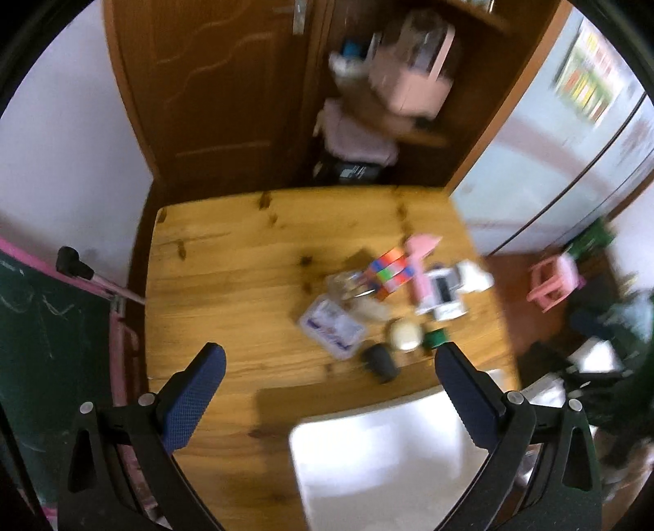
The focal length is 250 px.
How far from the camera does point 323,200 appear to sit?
18.78 inches

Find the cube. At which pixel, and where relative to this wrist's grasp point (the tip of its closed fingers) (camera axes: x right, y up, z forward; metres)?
(388, 275), offset (0.091, 0.033, 0.237)

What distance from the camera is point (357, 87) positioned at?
2.126ft

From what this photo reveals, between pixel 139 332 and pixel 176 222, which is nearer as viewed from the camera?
pixel 176 222

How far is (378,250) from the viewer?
17.63 inches

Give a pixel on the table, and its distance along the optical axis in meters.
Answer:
(213, 261), 0.393 meters

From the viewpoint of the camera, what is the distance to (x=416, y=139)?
22.99 inches

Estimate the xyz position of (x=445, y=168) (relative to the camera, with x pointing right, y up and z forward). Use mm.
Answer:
(354, 315, 650)

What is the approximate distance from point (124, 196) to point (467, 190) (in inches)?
56.40

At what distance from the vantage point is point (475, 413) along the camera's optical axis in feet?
0.220

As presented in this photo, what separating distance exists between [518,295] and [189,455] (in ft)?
5.867

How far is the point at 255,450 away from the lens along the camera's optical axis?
286mm

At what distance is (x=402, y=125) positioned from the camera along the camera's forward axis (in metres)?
0.579

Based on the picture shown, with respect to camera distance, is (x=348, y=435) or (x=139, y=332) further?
(x=139, y=332)

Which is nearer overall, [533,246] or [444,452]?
[444,452]

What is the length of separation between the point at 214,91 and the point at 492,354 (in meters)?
1.320

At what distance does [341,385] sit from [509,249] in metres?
1.568

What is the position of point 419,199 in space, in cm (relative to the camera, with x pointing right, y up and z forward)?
(20.6, 16.6, 52.1)

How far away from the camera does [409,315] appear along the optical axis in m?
0.406
